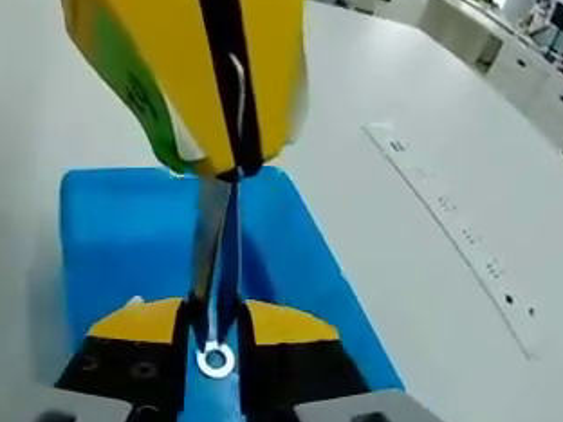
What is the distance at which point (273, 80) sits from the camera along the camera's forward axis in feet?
0.22

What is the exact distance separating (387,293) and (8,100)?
12.62 inches

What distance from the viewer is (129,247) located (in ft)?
0.65

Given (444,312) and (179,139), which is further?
(444,312)

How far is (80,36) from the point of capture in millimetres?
62

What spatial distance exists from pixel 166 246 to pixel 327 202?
135 millimetres

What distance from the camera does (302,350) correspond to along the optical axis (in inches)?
3.55

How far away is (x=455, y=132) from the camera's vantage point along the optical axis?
501 mm

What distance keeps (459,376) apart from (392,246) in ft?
0.38

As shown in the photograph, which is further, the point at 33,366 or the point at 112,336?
the point at 33,366

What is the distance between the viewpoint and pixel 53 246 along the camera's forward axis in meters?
0.18

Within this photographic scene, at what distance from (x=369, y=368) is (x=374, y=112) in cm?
34.2

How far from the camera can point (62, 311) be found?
165mm

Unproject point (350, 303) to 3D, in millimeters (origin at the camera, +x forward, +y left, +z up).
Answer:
(175, -33, -44)

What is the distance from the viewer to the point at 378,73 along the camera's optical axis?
0.55 m

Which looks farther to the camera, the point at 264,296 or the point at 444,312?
the point at 444,312

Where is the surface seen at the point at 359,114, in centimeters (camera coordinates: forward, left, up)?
(42.3, -9.2, 10.7)

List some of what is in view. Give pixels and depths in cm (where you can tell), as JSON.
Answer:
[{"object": "container", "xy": [132, 231], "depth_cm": 19.6}, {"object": "washer", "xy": [217, 361]}]
